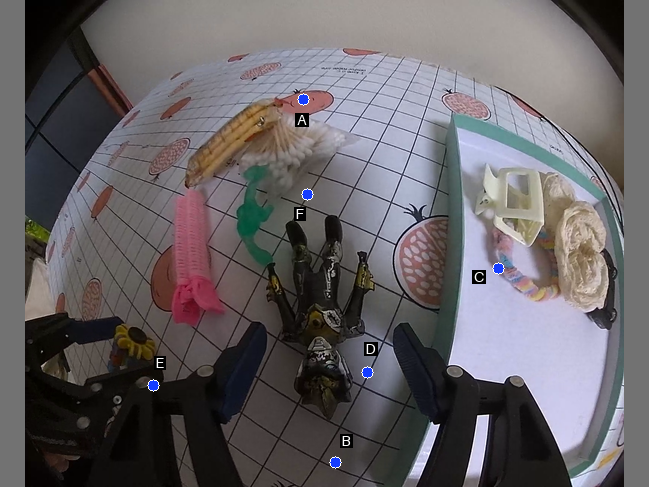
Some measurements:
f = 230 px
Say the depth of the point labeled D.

~4.8in.

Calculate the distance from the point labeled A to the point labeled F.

~5.8in.

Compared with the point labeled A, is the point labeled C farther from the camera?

No.

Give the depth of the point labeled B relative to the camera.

~4.0in.

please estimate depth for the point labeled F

~6.5in.

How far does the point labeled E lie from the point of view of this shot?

~2.4in.

